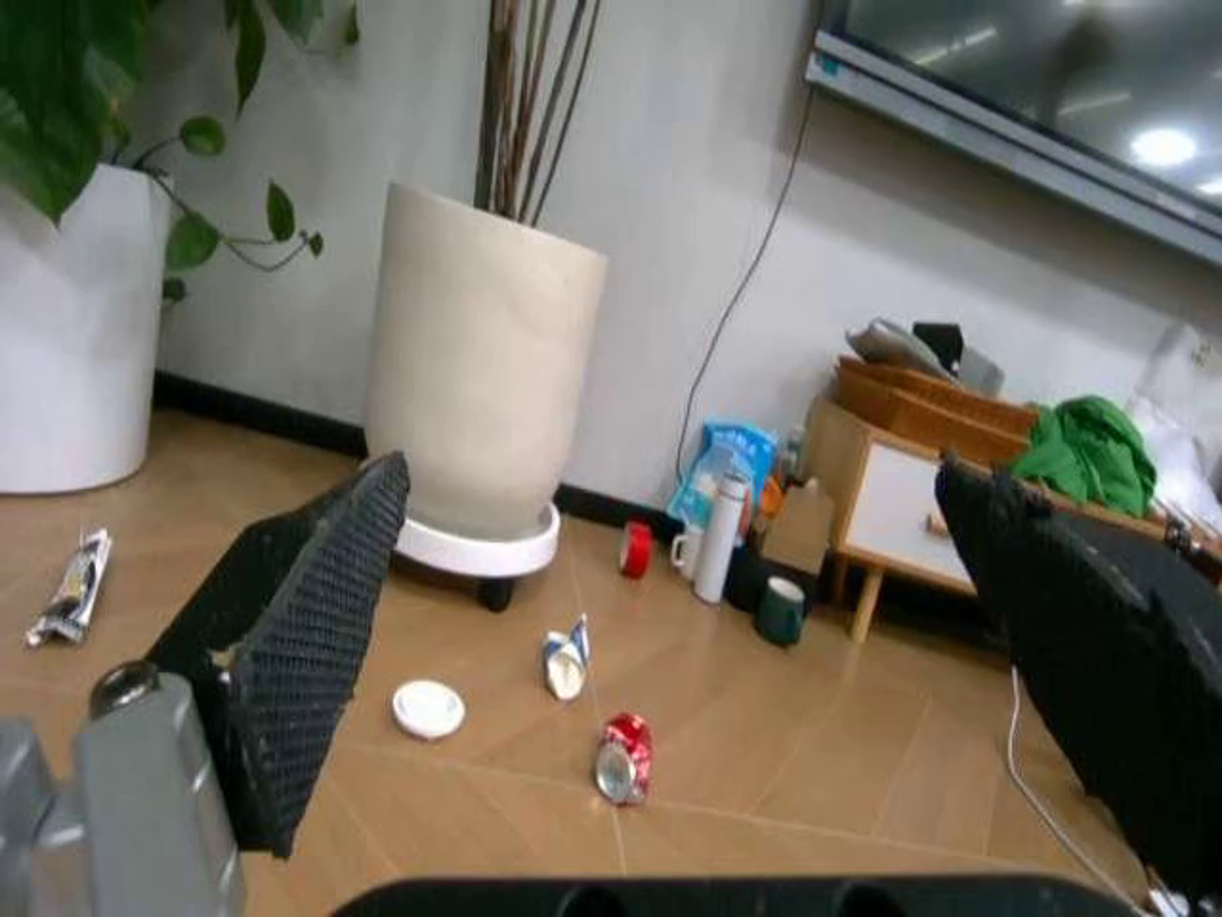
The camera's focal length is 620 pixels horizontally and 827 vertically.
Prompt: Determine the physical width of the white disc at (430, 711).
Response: 3.7 inches

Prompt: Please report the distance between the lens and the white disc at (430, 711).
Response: It's about 32.1 inches away.

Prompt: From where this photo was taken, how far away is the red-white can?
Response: It's about 33.1 inches away.

